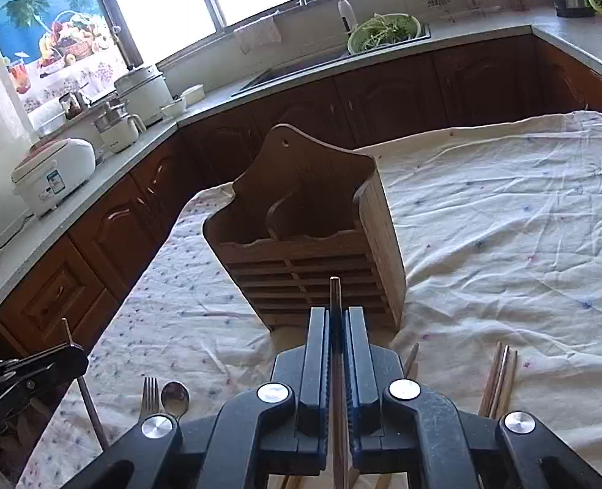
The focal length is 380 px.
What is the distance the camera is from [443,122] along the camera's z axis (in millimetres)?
1196

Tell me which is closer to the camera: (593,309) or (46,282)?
(593,309)

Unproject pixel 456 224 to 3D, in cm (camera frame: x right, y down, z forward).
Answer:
(17.6, -2.1, 40.2)

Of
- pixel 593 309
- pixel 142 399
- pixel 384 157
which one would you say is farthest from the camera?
pixel 384 157

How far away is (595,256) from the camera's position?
0.28 meters

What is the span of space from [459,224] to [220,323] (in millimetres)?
298

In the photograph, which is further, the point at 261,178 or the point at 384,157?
the point at 384,157

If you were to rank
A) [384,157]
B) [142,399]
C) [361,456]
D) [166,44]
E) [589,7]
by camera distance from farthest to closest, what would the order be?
[166,44] > [589,7] > [384,157] > [142,399] > [361,456]

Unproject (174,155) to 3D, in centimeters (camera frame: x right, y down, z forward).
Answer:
(-53.0, -36.3, 147.8)

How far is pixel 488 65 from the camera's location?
101.3cm

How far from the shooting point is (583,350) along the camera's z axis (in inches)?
8.78

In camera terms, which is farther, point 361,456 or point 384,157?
point 384,157

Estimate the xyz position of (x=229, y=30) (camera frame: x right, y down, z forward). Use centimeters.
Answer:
(-42.8, -119.0, 185.5)

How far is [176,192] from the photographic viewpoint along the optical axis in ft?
4.85

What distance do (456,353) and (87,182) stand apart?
142.7 cm

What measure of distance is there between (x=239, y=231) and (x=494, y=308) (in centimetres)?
24.3

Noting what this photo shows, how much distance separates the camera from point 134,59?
81.94 inches

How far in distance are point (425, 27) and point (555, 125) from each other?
1.05 meters

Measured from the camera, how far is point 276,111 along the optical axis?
1.35 meters

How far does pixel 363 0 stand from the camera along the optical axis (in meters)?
1.43

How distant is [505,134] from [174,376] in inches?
21.63

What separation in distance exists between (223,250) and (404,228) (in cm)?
21.9

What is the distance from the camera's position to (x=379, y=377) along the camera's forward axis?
8.4 cm
